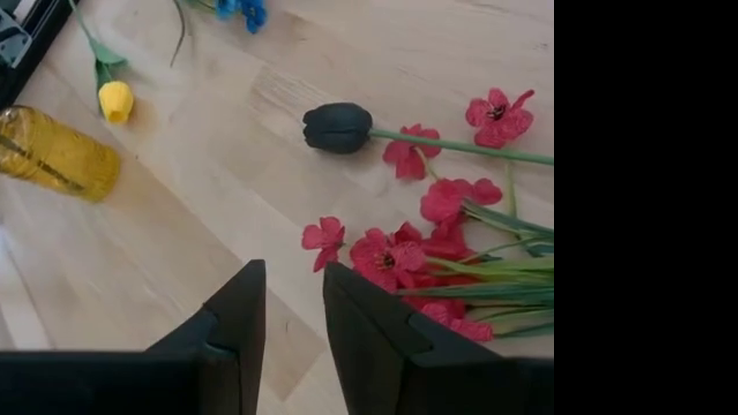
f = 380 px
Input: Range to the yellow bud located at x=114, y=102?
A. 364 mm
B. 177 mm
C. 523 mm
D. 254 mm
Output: A
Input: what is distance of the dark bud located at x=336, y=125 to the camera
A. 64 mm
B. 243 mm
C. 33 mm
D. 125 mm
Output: B
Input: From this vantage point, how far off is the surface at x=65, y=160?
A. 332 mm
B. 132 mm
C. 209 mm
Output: A
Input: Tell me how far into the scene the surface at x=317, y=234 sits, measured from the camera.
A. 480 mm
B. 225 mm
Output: B
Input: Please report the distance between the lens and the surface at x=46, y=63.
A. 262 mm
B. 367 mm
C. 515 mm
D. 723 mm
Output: C
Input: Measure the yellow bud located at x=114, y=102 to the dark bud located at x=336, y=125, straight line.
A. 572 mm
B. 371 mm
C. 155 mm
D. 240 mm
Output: D
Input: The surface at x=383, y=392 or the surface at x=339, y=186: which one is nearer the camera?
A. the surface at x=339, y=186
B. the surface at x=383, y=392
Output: B
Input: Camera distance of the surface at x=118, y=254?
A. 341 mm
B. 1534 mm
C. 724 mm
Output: A
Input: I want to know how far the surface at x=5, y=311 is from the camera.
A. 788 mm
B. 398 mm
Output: B
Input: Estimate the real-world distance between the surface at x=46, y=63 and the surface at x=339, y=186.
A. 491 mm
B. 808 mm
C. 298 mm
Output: A
